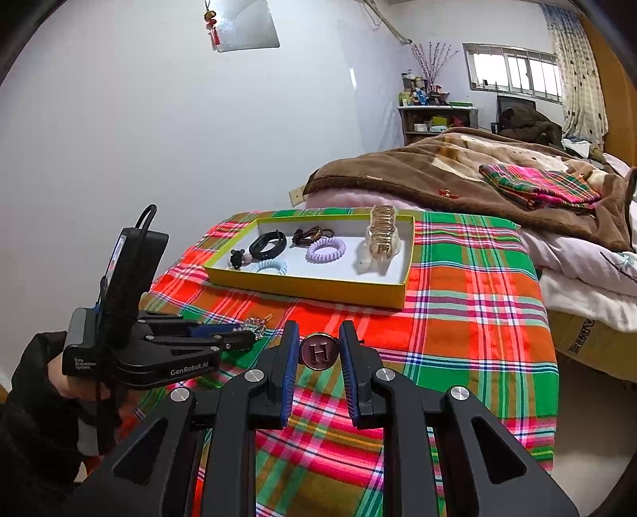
Question: What depth does the camera see the point at (239,366) at? Roughly is fine.
Answer: 22 centimetres

Question: What depth does the camera see the point at (393,92) at? Roughly is fine.
Answer: 179 centimetres

Question: What depth does the camera see the point at (371,369) at? Roughly is fine.
Answer: 8 centimetres

Question: What depth does the camera see the point at (441,173) at? Roughly is fine.
Answer: 59 centimetres

